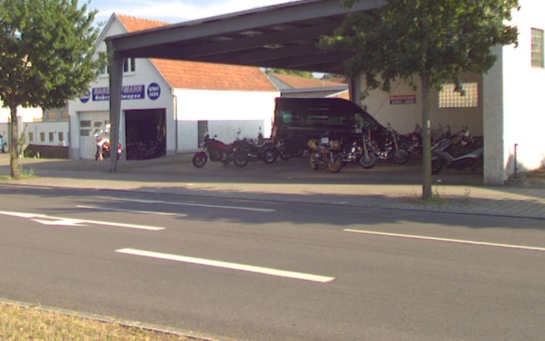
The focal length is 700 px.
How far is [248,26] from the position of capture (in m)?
21.6

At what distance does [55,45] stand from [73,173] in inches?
253

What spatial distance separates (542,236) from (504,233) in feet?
1.66

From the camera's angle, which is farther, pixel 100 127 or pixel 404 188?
pixel 100 127

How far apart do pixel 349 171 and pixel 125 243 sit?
1549cm

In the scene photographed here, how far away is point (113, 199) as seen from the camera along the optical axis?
16362 mm

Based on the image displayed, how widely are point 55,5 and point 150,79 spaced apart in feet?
52.5

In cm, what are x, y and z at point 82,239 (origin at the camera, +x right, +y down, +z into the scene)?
(-273, 97, 976)

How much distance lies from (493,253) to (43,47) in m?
16.0

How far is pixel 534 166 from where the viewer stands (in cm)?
1942

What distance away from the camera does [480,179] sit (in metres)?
19.8

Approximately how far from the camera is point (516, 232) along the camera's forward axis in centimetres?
1129

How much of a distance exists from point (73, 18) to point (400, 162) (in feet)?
42.3

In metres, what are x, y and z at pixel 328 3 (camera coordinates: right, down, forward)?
(1.54, -4.63, 20.17)

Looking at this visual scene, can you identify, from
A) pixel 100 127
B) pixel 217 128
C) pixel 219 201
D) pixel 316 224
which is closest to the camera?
pixel 316 224

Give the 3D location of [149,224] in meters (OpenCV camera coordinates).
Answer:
(-2.06, 0.89, 11.47)

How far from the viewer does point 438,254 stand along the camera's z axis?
30.1 feet

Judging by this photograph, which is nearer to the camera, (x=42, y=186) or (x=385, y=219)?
(x=385, y=219)

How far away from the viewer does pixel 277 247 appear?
949 centimetres

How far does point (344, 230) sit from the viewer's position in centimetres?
1133

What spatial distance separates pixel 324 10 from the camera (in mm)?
20235

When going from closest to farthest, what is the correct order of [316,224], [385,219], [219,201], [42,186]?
[316,224] → [385,219] → [219,201] → [42,186]

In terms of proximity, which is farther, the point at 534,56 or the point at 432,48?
the point at 534,56
